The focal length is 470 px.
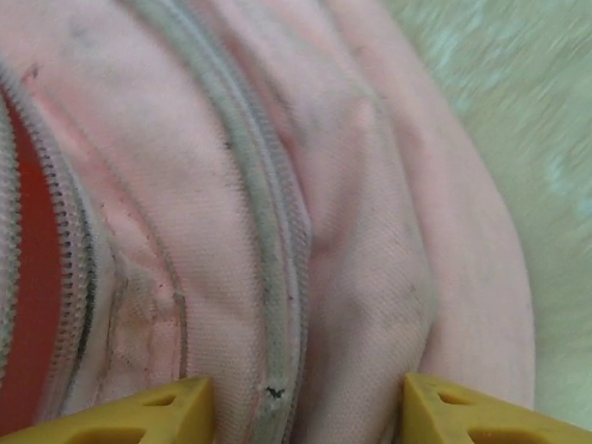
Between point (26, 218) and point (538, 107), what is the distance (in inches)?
5.27

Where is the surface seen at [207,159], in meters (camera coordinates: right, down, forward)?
(-0.018, -0.012, 0.094)

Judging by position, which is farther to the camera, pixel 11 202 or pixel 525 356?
pixel 525 356

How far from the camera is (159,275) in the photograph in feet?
0.32

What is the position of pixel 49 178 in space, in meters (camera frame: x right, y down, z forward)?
(-0.042, -0.007, 0.081)

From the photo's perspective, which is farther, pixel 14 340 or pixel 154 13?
pixel 154 13

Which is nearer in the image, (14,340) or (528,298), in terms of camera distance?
(14,340)

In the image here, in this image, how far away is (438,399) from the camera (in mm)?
80

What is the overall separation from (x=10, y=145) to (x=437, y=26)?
0.13 m

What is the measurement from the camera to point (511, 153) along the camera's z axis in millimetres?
138

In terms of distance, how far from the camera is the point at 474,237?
0.363 ft

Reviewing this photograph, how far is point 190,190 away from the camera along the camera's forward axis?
94 millimetres

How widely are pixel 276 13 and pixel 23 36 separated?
0.06m

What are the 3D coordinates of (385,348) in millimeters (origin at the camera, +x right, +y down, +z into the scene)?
(18, 25, 91)

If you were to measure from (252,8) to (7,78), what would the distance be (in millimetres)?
55

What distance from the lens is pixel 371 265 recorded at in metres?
0.10

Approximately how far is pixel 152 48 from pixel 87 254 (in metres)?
0.05

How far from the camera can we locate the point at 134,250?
9.9 cm

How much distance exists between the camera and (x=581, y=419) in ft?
0.40

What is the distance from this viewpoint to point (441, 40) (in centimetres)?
15.0

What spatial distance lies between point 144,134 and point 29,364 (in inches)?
1.90
